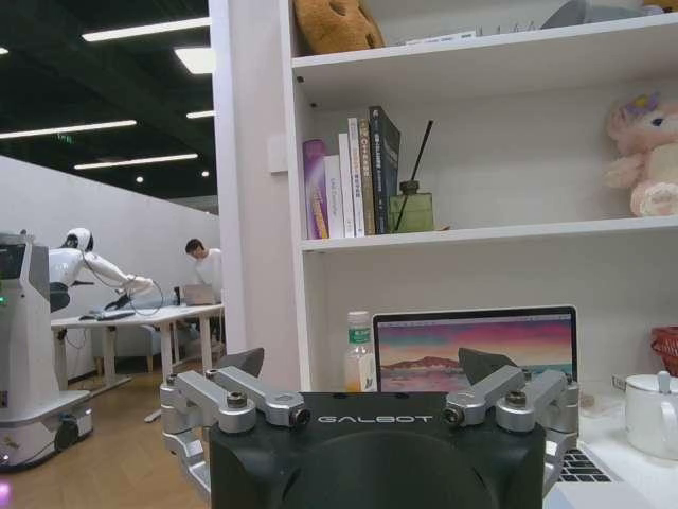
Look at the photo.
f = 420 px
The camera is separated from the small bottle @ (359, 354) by 75 cm.
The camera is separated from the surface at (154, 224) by 547 cm.
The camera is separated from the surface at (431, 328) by 62 cm.
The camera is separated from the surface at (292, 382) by 101 cm.
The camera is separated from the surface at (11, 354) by 229 cm.
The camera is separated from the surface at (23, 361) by 229 cm.
